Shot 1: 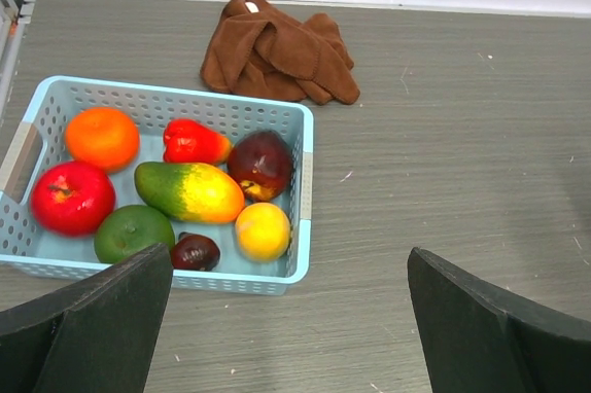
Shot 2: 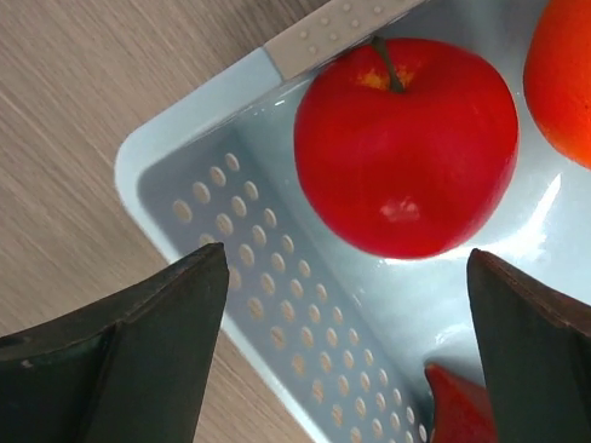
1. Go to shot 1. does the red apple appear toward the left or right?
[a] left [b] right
a
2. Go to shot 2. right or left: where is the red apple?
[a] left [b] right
b
